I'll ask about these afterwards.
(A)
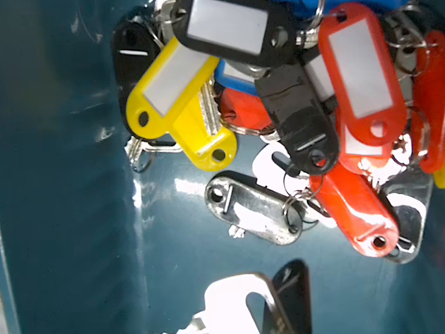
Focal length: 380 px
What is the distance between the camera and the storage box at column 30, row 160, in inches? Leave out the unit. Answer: 5
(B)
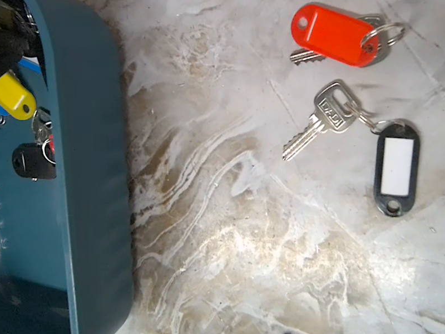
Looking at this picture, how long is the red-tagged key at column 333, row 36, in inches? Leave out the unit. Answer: 2
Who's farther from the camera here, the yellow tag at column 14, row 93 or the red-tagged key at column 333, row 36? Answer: yellow tag
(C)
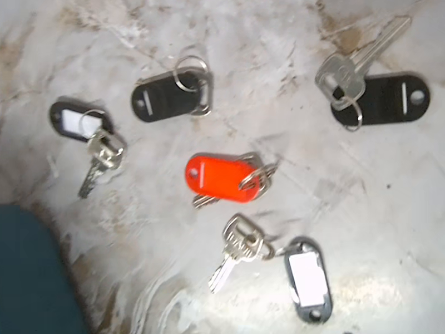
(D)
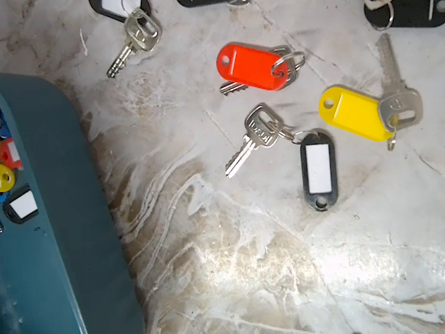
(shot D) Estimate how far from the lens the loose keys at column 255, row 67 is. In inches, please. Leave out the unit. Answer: 9
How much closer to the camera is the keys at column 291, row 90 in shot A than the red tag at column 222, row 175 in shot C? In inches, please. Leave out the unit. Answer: 3
